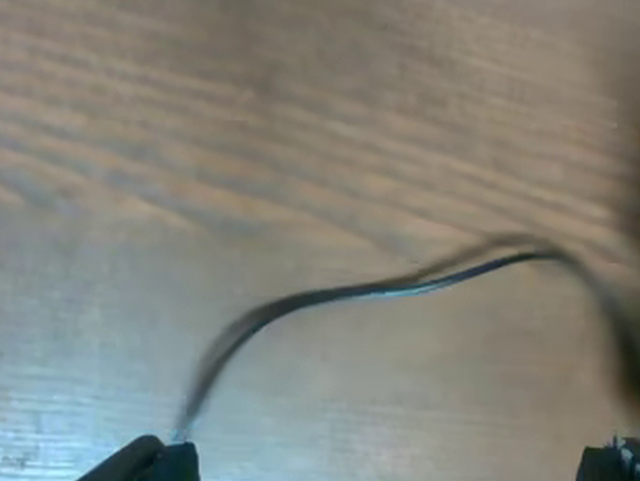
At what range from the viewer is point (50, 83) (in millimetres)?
308

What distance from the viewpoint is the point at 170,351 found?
0.32 meters

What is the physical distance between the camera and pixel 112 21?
313mm

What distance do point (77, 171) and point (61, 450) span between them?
0.402 ft

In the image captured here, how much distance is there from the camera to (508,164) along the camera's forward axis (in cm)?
35.3

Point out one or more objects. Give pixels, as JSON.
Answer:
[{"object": "cable", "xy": [386, 287]}]

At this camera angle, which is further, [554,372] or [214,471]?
[554,372]

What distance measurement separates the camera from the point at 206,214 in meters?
0.32

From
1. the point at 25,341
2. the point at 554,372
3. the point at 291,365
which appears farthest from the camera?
the point at 554,372

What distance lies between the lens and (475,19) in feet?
1.15

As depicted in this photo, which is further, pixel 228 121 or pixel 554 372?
pixel 554 372

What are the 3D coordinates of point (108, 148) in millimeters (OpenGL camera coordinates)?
(-93, 41, -312)

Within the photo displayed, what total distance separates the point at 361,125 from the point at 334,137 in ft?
0.05

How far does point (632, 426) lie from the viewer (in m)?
0.37

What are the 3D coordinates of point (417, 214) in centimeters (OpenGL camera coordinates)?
(5.0, 1.3, -34.2)

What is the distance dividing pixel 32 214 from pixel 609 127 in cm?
30.0

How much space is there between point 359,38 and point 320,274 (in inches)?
4.71

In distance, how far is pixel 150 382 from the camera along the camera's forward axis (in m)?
0.31
